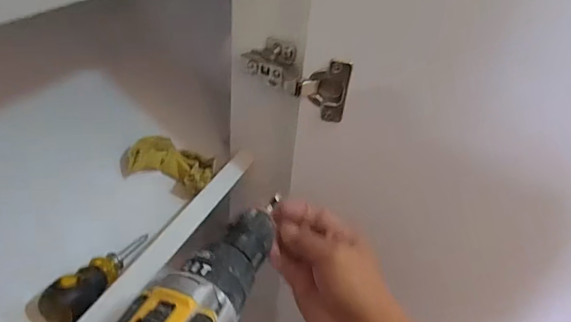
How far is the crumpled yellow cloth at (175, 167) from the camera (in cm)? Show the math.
Opposite edges: (127, 149), (212, 177)
Physical size ~ 9.4 cm
Size in the image = sqrt((212 - 127)**2 + (177 - 149)**2) = 89 px
Focal length ~ 440 px
Distance = focal length * physical size / size in the image = 440 * 9.4 / 89 = 46.5 cm
